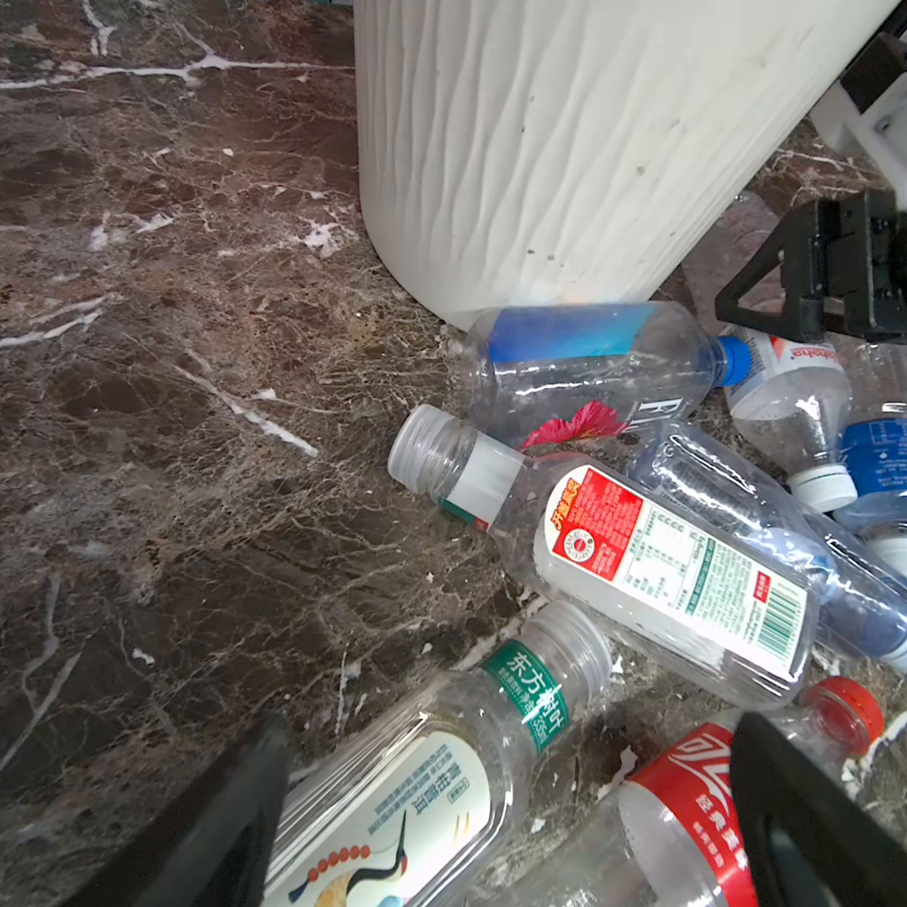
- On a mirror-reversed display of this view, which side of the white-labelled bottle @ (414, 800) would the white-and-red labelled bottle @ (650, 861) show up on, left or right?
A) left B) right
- A
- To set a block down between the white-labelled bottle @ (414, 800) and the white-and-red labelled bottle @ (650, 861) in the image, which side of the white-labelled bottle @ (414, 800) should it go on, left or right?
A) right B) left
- A
